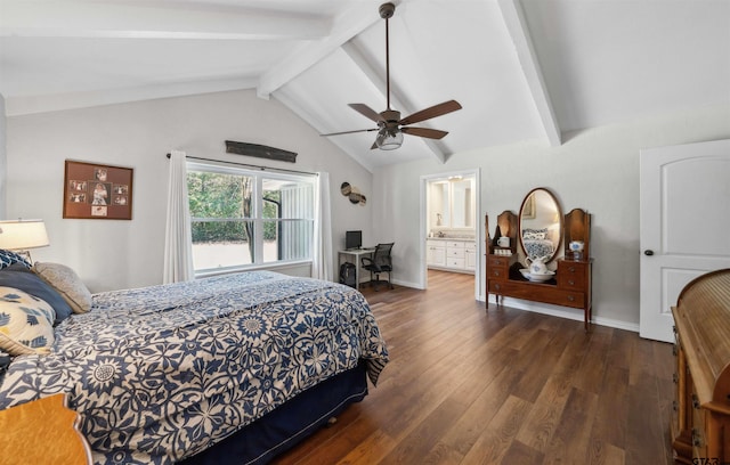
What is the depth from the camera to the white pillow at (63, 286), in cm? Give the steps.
Edge pixels: (39, 261), (89, 311)
Actual span across the line of sight: about 39.4 cm
Apparent span = sqrt((89 - 39)^2 + (311 - 261)^2) = 71 px
Focal length: about 290 px
Distance from the camera = focal length * actual span / apparent span = 290 * 39.4 / 71 = 160.9 cm
